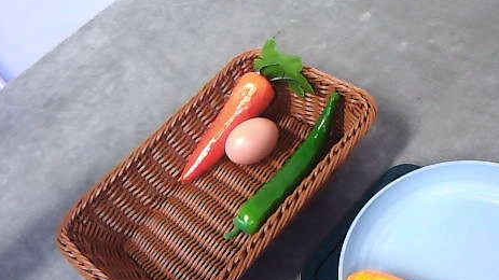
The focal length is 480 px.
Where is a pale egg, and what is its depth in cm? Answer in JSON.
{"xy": [252, 139], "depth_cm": 49.0}
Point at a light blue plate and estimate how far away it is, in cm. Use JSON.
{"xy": [485, 235], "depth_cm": 40.9}
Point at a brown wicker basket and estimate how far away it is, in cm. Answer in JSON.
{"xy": [142, 235], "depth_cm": 50.5}
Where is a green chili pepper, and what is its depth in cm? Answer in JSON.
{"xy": [254, 211], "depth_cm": 43.8}
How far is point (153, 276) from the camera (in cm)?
47.1
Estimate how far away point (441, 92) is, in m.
0.522
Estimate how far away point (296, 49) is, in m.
0.625
